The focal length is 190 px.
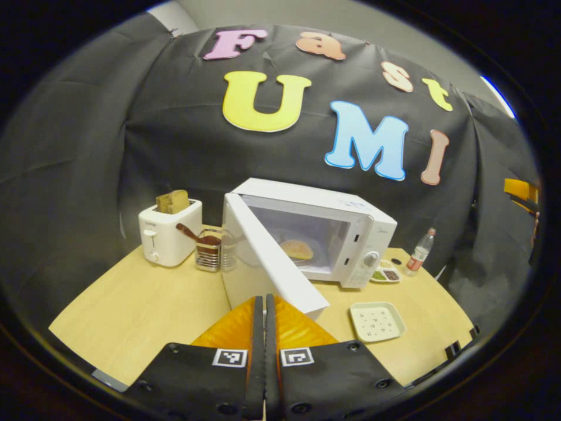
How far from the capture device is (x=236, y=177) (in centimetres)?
72.2

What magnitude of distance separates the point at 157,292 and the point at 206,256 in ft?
0.587

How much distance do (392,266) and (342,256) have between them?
1.181ft

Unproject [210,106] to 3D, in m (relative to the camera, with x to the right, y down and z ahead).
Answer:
(-0.273, -0.484, 0.608)

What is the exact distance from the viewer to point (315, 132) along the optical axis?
0.660 meters

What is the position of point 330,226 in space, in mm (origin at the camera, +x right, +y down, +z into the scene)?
(173, 62, 626)

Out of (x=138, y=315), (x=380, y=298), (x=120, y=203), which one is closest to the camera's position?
(x=138, y=315)

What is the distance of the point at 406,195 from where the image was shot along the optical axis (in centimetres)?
74.7

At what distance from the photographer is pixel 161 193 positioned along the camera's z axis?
734 mm

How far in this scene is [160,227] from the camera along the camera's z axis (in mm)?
390

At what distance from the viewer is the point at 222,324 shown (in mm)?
91

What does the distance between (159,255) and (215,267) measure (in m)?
0.166

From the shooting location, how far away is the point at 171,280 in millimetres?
398

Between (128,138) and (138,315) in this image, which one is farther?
(128,138)

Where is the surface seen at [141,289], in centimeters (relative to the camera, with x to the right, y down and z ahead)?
(-33.6, 22.1, 32.4)

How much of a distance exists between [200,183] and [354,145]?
0.665 meters

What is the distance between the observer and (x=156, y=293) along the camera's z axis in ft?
1.094

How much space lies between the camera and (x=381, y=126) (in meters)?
0.638

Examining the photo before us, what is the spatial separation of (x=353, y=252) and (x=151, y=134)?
3.159ft

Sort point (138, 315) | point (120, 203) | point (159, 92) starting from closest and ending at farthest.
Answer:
point (138, 315) < point (159, 92) < point (120, 203)

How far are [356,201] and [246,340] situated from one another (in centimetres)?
59.2

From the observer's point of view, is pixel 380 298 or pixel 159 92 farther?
pixel 159 92

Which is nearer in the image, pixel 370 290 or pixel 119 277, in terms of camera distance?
pixel 119 277
